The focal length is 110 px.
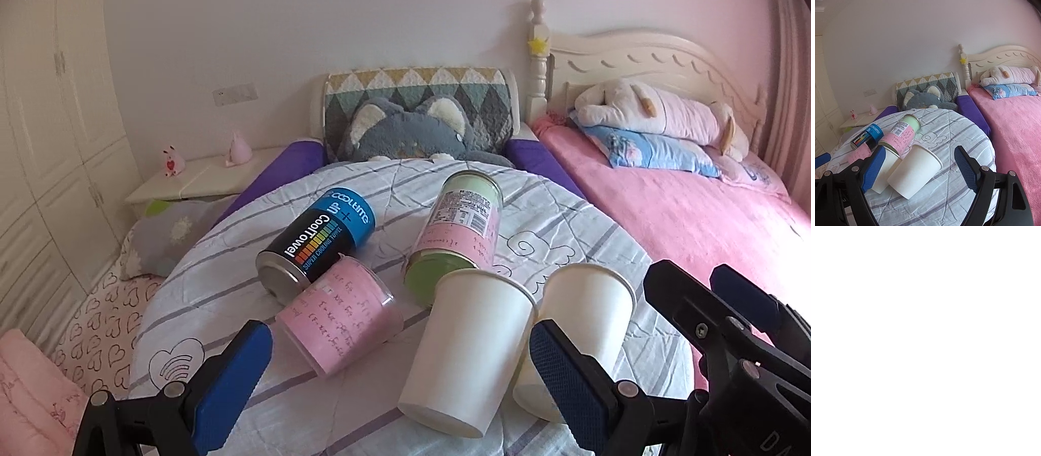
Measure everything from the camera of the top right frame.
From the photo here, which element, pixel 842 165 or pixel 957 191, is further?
pixel 842 165

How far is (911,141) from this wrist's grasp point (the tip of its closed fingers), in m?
0.195

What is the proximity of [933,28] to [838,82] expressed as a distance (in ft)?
5.725

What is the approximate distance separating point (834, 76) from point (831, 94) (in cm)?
36.9

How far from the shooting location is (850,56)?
1.152m

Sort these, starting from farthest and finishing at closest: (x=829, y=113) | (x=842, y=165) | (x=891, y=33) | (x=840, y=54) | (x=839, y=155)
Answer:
(x=829, y=113), (x=840, y=54), (x=891, y=33), (x=839, y=155), (x=842, y=165)

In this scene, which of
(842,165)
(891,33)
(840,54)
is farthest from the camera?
(840,54)

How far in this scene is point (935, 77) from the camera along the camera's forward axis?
3.641 feet

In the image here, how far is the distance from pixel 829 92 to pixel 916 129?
2.126 meters

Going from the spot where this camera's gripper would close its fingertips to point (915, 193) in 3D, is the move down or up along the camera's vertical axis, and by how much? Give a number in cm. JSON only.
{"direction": "down", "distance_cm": 10.4}

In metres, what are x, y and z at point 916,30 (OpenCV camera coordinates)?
(-0.104, -0.968, 0.980)

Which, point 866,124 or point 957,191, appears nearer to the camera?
point 957,191

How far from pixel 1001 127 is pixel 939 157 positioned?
17.77 inches

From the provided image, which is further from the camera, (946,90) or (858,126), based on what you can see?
(858,126)

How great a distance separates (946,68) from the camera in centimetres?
115.5

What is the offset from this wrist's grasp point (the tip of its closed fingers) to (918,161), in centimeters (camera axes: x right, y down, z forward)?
(-0.6, 3.6, 3.6)

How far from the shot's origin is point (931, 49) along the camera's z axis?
107.5cm

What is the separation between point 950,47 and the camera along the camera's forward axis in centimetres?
103.6

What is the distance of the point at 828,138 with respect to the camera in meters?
1.235

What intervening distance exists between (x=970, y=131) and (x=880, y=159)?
0.271m

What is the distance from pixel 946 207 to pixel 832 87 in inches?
92.78

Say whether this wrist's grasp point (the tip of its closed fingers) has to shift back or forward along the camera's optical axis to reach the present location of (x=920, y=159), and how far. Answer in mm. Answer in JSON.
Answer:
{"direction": "forward", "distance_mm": 38}

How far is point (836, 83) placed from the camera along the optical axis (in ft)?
4.463

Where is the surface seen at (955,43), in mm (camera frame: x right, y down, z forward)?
(332, -791, 1004)

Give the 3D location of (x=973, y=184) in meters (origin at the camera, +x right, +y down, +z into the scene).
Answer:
(0.036, 0.054, 0.063)

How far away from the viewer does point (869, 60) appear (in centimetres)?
118.6

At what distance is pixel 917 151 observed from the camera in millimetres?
178
